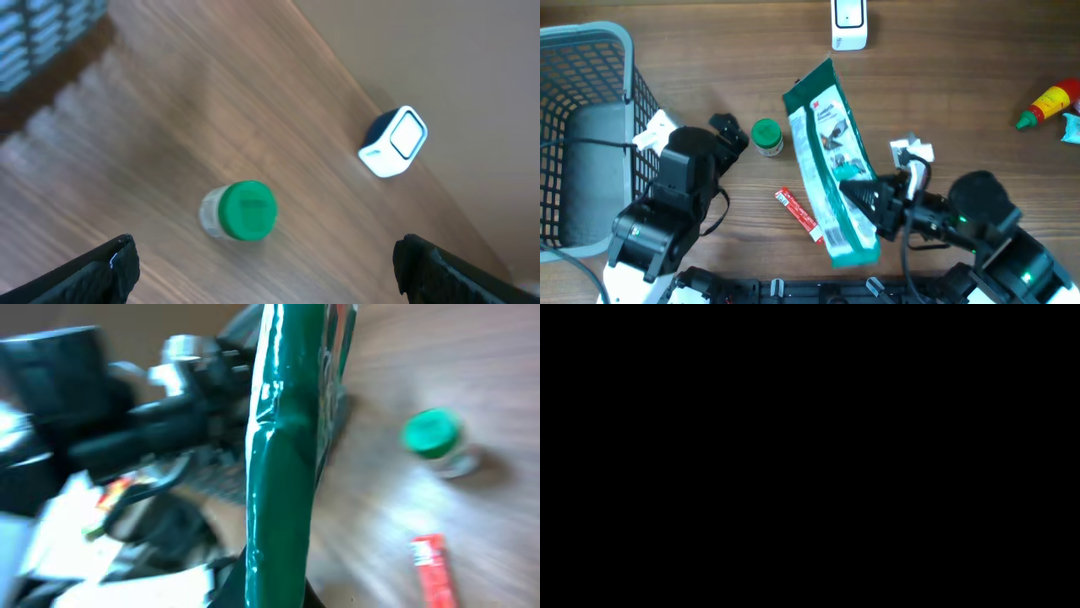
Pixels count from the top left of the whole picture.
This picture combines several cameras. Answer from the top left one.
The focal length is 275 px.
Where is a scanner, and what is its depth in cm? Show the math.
Location: (394, 141)
Endpoints: (368, 167), (419, 116)
Span in pixels = √((419 − 368)² + (167 − 116)²) = 72 px
Real span ≈ 14.1 cm
Depth = focal length × real span ÷ span in pixels = 275 × 14.1 ÷ 72 = 53.9 cm
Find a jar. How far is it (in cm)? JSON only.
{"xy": [243, 210], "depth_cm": 29.3}
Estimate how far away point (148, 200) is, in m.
0.32
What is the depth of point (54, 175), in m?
0.28
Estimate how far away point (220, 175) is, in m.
0.38
